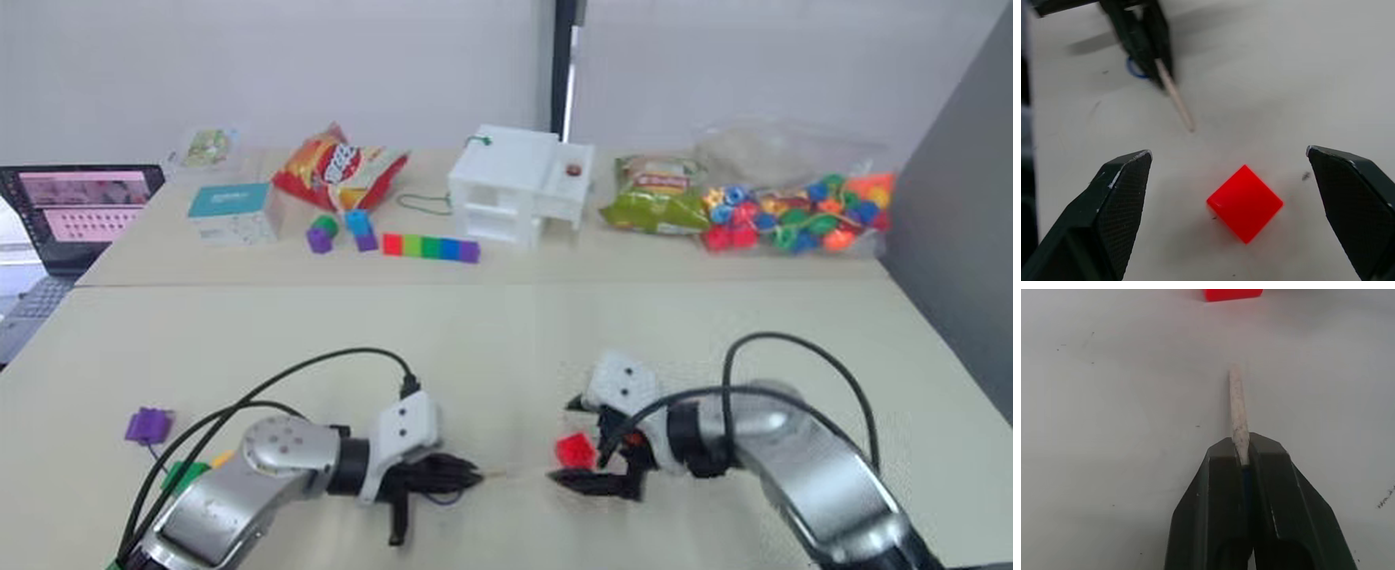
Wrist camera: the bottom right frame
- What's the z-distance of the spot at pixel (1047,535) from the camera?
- 89 mm
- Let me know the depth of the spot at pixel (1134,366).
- 120 mm
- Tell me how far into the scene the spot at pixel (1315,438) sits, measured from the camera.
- 108 mm
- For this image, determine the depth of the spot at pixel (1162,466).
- 100 mm
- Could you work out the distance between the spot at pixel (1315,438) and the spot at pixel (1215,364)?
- 48 mm
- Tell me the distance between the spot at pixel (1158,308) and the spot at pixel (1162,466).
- 77 mm
